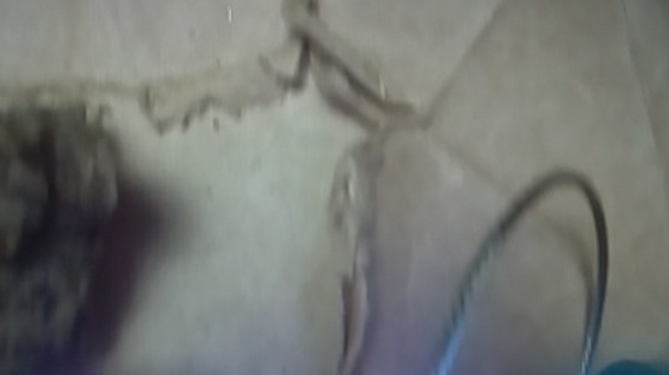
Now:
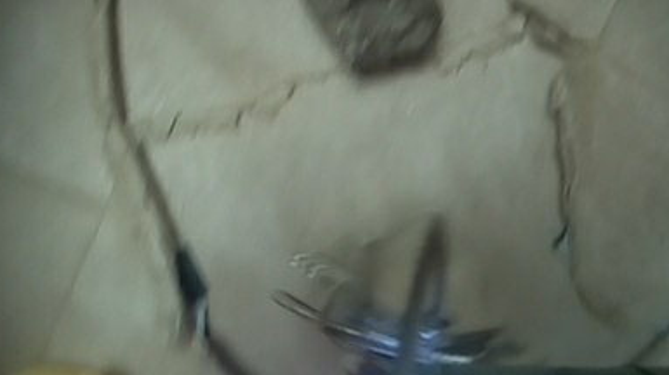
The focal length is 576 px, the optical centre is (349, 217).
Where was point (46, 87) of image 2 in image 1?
out of view
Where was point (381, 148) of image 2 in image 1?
hidden
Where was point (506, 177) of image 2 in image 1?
[246, 326]
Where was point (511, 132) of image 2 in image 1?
[265, 246]
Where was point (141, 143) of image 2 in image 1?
out of view
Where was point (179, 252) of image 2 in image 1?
out of view
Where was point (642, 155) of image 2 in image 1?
[493, 314]
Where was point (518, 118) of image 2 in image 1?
[280, 223]
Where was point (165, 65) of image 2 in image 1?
out of view
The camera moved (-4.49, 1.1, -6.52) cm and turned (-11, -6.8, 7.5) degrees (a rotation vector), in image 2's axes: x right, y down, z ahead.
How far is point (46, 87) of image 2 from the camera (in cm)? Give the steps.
Match in image 1: out of view, so can't triangulate
Depth: about 13.9 cm
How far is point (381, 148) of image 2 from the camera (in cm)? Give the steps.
Match in image 1: hidden, so can't triangulate
Depth: about 14.8 cm
